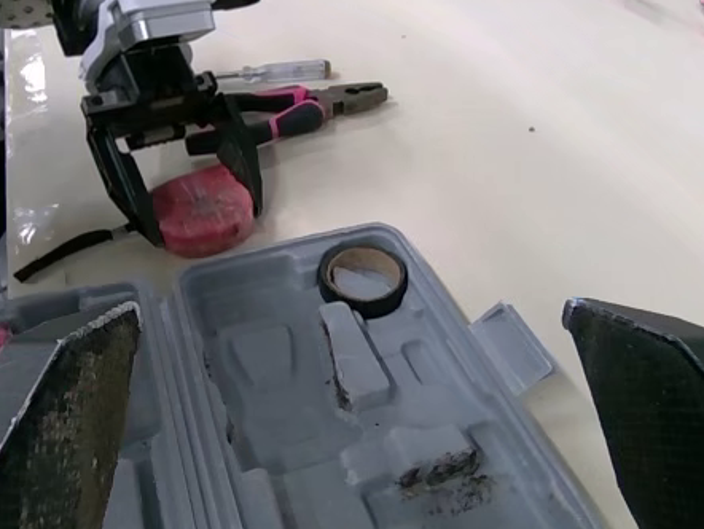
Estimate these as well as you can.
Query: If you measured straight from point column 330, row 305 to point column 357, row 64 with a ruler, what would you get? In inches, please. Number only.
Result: 10.8
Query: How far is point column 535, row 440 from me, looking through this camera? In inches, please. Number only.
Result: 9.2
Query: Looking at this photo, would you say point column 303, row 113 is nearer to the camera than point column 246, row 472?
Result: No.
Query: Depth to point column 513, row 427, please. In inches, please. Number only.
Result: 9.5
